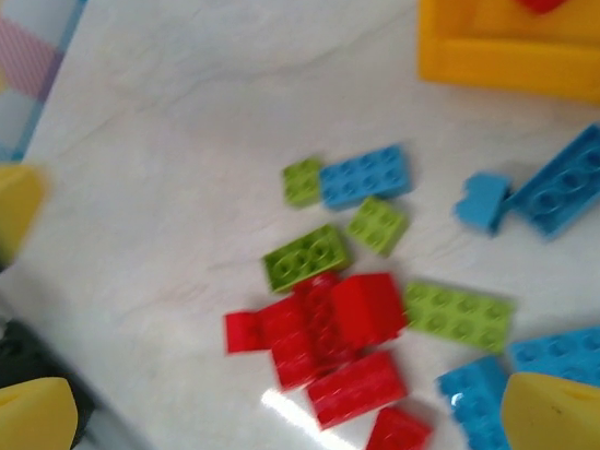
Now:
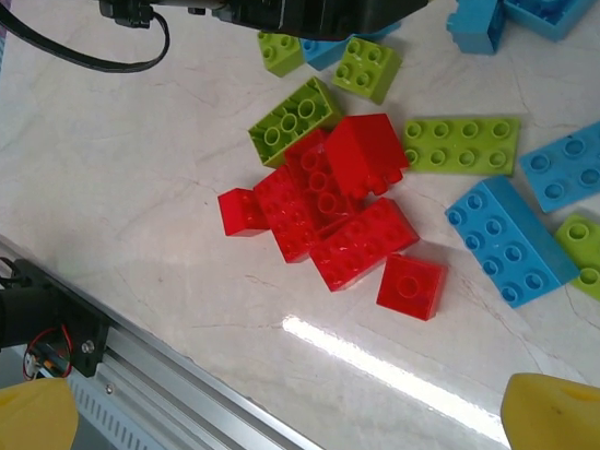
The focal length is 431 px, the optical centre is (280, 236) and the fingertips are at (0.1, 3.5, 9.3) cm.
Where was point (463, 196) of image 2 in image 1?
[456, 370]
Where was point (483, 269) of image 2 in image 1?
[467, 443]
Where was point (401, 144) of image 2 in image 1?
[402, 304]
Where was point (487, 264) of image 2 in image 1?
[471, 441]
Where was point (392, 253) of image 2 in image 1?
[383, 407]
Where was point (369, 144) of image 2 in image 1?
[373, 303]
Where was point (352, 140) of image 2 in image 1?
[358, 296]
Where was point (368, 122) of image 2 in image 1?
[374, 282]
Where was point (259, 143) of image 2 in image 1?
[270, 271]
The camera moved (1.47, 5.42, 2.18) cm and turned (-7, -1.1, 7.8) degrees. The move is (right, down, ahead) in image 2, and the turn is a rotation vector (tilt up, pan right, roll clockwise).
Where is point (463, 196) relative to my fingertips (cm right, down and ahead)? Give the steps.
Same point in image 1: (456, 370)
Lens distortion: small
With the camera's turn undone = (456, 370) rotated by (7, 1.1, -7.8) degrees = (474, 290)
Shift in y = 290 − 196 = 94 px
Pixels from centre = 290 − 236 = 54 px
Depth = (focal length × move down − pixels from centre × move ahead) / shift = (431 × 5.42 − 54 × 2.18) / 94 = (2336.02 − 117.72) / 94 = 2218.3 / 94 = 23.6 cm
Right of the camera = (x − centre x) × depth / focal length = (463 − 280) × 23.6 / 431 = 10.0 cm
Down from the camera = (y − centre y) × depth / focal length = (196 − 236) × 23.6 / 431 = -2.2 cm
Offset = (right, down, depth) − fingertips = (10.0, -2.2, 23.6) − (0.1, 3.5, 9.3) = (9.9, -5.7, 14.3) cm
Between the fingers? no
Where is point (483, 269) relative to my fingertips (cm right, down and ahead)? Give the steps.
Same point in image 1: (467, 443)
Lens distortion: small
With the camera's turn undone = (467, 443) rotated by (7, 1.1, -7.8) degrees = (490, 357)
Shift in y = 357 − 269 = 88 px
Pixels from centre = 357 − 236 = 121 px
Depth = (focal length × move down − pixels from centre × move ahead) / shift = (431 × 5.42 − 121 × 2.18) / 88 = (2336.02 − 263.78) / 88 = 2072.24 / 88 = 23.5 cm
Right of the camera = (x − centre x) × depth / focal length = (483 − 280) × 23.5 / 431 = 11.1 cm
Down from the camera = (y − centre y) × depth / focal length = (269 − 236) × 23.5 / 431 = 1.8 cm
Offset = (right, down, depth) − fingertips = (11.1, 1.8, 23.5) − (0.1, 3.5, 9.3) = (11.0, -1.7, 14.2) cm
Between the fingers? no
